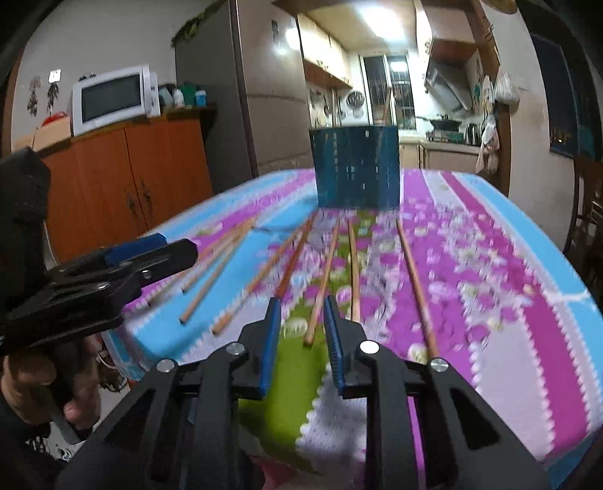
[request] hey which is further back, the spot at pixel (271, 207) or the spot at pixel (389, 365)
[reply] The spot at pixel (271, 207) is farther.
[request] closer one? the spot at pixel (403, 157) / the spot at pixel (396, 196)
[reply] The spot at pixel (396, 196) is nearer the lens.
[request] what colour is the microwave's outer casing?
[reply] white
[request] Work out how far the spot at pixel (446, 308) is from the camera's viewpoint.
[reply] About 153 millimetres.
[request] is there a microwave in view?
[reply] yes, on the left
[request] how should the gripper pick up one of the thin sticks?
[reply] pinch it gently across its middle
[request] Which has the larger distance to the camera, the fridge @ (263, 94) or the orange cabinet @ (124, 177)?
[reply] The fridge is more distant.
